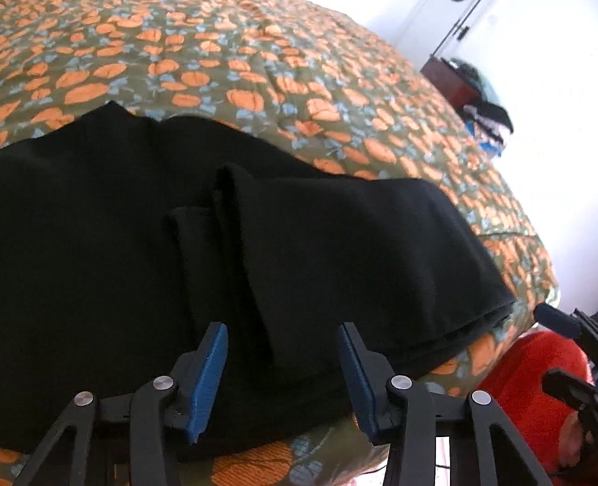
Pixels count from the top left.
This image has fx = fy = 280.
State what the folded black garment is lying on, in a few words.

a patterned bedspread

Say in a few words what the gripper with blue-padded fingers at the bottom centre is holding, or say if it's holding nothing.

nothing, its fingers are open

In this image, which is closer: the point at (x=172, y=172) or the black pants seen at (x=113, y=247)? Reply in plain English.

The closer one is the black pants seen at (x=113, y=247).

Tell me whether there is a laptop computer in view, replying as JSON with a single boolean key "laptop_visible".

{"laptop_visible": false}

